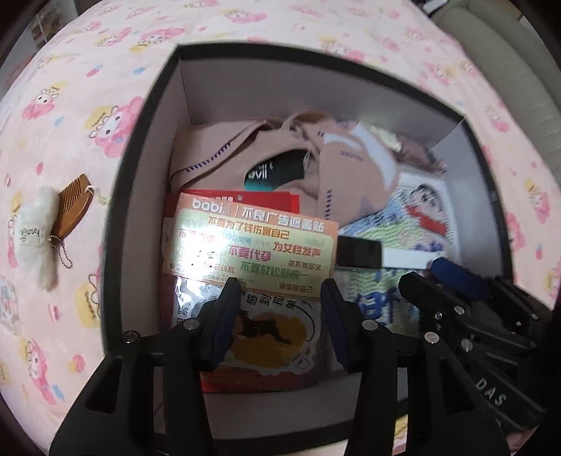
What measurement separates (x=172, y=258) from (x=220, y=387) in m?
0.090

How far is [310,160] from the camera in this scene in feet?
0.501

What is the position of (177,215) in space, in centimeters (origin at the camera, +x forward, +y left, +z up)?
(12.7, 6.5, 0.9)

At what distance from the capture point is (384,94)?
150 mm

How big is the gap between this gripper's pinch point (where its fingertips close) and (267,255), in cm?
2.0

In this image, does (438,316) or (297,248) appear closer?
(438,316)

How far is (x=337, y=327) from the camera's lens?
3.23 inches

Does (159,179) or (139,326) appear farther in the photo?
(159,179)

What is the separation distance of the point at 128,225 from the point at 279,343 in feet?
0.357

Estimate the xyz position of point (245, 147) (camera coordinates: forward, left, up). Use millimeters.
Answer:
(152, 25, 61)

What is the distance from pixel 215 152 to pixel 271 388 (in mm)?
168

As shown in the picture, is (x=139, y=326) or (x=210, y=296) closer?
(x=139, y=326)

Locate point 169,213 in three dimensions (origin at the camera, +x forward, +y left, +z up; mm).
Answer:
(130, 72, 10)

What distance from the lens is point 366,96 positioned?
6.12 inches

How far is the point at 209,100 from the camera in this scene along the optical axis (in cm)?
15.6

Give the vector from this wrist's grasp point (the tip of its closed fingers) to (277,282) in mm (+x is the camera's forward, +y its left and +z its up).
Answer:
(-1, 1, 2)

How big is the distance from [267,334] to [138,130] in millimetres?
135

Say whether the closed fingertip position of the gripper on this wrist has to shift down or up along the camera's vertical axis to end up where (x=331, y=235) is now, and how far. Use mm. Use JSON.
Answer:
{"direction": "up", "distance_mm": 31}

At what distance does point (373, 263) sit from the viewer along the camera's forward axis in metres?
0.148

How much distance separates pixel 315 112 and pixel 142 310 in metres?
0.198

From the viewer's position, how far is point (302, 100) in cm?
16.4

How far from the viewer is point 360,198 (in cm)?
15.6

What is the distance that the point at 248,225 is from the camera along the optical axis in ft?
0.438

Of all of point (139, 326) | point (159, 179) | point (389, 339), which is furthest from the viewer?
point (159, 179)

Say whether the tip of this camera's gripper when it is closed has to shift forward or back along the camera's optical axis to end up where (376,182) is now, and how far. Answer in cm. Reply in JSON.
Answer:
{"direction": "forward", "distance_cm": 3.5}

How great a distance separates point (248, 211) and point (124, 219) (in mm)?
76

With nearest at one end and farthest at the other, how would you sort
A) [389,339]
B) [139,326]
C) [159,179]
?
[389,339] < [139,326] < [159,179]
